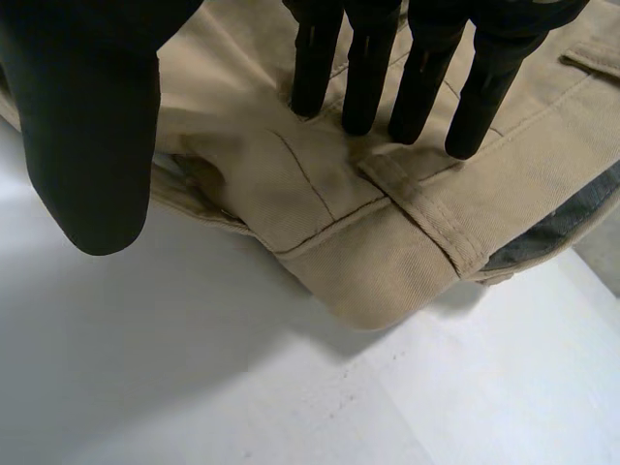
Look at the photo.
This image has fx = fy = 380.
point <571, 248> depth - 21.8 inches.
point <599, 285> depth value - 20.9 inches.
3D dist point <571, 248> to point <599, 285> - 2.4 inches.
